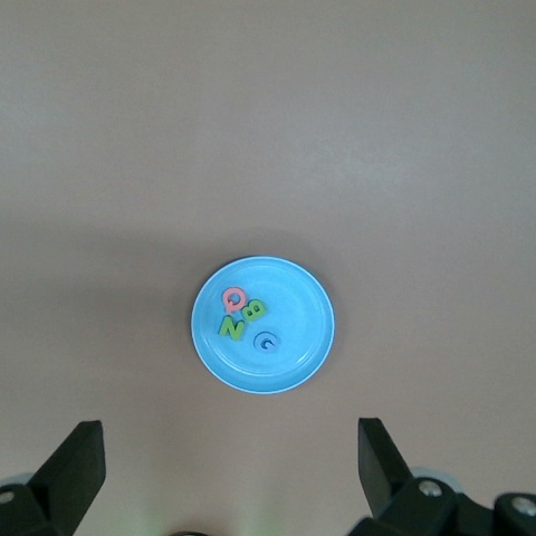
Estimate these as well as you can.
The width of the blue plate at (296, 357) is eight inches.
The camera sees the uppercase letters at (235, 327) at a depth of twenty-four inches.
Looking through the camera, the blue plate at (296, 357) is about twenty-four inches away.
